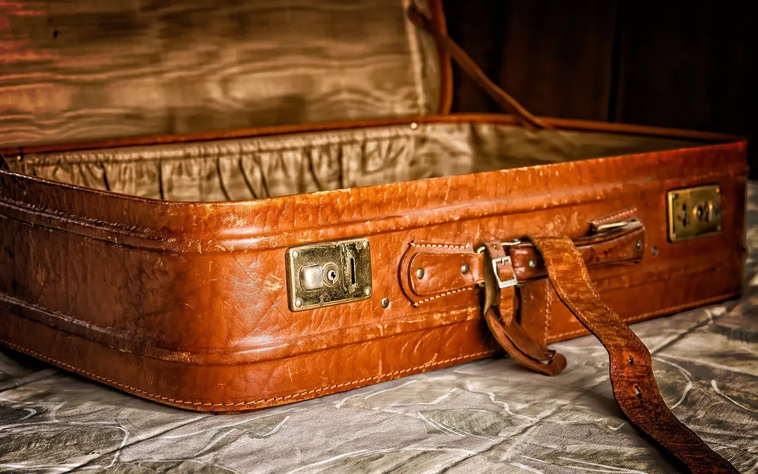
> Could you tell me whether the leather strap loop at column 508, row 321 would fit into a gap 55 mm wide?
yes
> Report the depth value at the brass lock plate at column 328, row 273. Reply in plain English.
From where the picture was taken, the brass lock plate at column 328, row 273 is about 814 mm away.
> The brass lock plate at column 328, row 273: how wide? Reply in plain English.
Edge to edge, the brass lock plate at column 328, row 273 spans 57 mm.
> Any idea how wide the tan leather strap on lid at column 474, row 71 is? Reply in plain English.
The tan leather strap on lid at column 474, row 71 measures 12 mm across.
